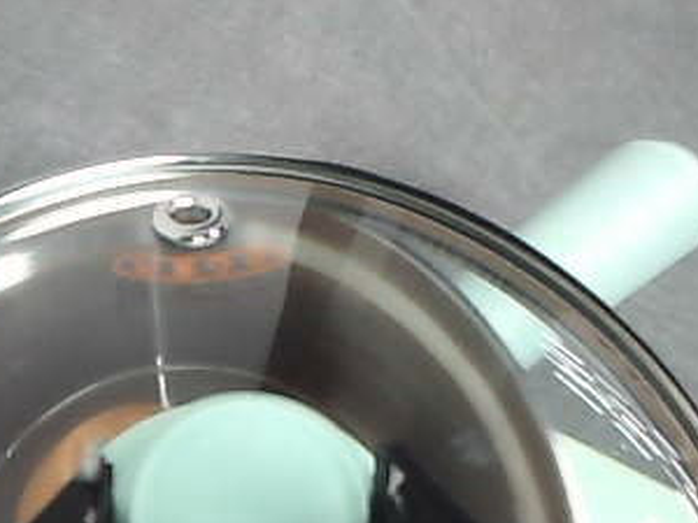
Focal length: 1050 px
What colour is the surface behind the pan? The surface is grey.
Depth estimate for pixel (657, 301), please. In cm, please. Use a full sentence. The range from the camera to pixel (657, 301) is 39.2 centimeters.
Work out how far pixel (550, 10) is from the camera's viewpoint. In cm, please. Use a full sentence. The estimated depth of pixel (550, 10) from the camera is 44.8 centimeters.
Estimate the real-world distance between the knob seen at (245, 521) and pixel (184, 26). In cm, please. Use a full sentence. The knob seen at (245, 521) and pixel (184, 26) are 34.6 centimeters apart.
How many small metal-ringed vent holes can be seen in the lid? Just one.
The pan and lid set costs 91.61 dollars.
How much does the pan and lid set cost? 91.61 dollars
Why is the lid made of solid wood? The lid isn't wood; it is see-through glass with a shiny metal rim.
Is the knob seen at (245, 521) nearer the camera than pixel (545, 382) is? Yes.
